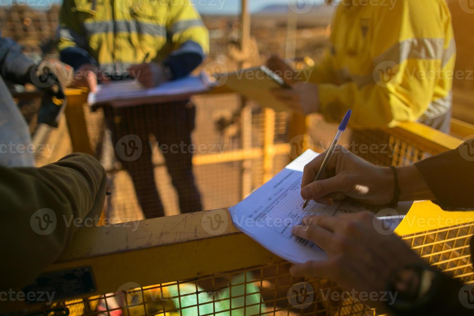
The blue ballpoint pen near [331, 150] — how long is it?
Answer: 6.2 in.
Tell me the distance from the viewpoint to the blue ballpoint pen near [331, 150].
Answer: Roughly 21.2 in.
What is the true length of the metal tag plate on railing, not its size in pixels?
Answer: That's around 3.3 in.
